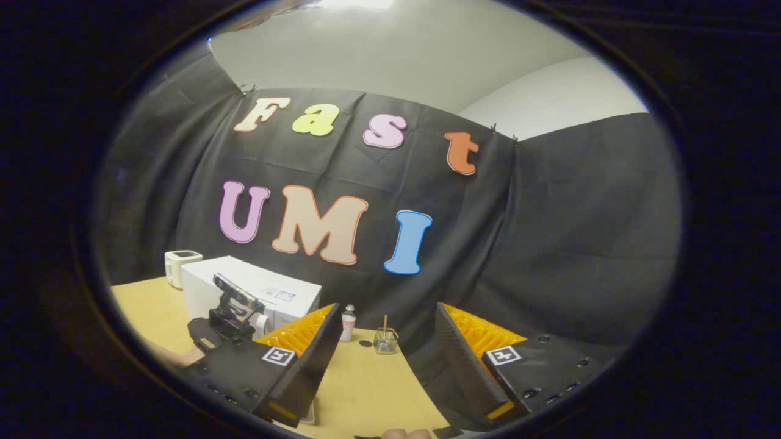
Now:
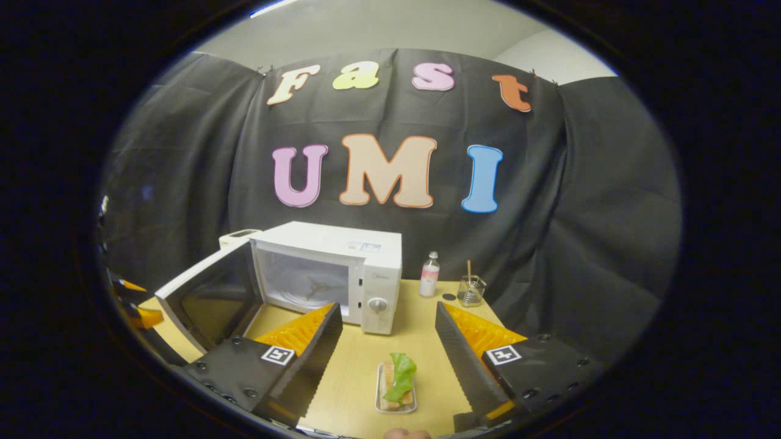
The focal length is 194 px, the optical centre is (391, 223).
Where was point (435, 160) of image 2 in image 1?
[365, 221]
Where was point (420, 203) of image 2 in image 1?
[344, 260]
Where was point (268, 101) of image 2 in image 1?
[235, 127]
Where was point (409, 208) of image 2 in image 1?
[333, 263]
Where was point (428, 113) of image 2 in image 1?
[367, 172]
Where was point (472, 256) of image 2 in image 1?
[390, 312]
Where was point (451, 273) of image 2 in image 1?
[369, 324]
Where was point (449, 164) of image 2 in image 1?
[378, 226]
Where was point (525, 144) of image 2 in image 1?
[460, 208]
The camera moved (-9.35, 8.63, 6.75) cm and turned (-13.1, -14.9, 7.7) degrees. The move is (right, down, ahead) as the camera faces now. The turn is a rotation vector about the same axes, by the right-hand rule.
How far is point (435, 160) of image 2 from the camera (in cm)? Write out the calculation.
Same point in image 1: (365, 221)
Lens distortion: too large to triangulate
Depth by eye ≈ 69.9 cm
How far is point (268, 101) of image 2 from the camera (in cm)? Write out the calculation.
Same point in image 1: (235, 127)
Lens distortion: too large to triangulate
Depth by eye ≈ 66.3 cm
